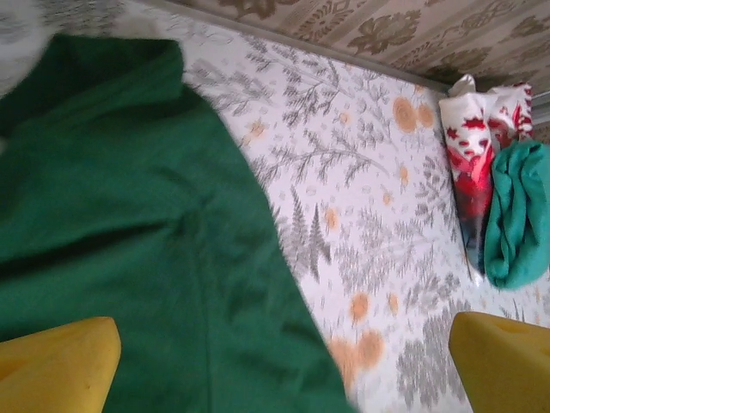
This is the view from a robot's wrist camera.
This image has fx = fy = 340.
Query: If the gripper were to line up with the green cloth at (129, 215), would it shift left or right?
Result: left
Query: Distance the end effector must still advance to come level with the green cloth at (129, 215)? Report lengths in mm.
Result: 92
